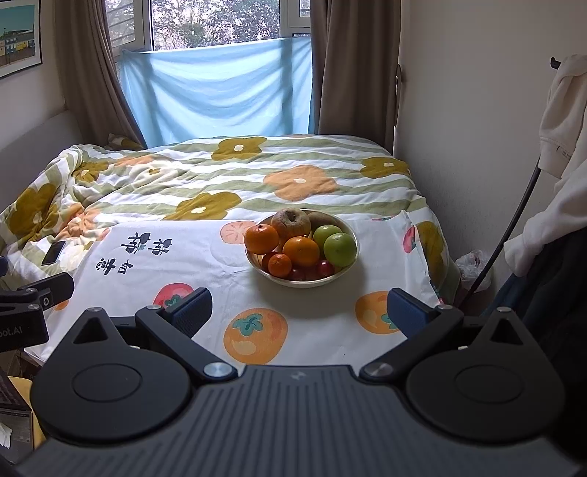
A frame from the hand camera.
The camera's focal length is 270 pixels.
Given the location of the large green round fruit @ (339, 246), the move that brings the kiwi @ (318, 219) there in camera terms is 2.4 centimeters to the right, 4.3 centimeters down and 9.7 centimeters back.
Going from the bowl @ (255, 259) to the kiwi @ (318, 219) in camera left/right, up/down and forward/back terms: 11.1 centimeters to the right, 6.8 centimeters up and 6.0 centimeters forward.
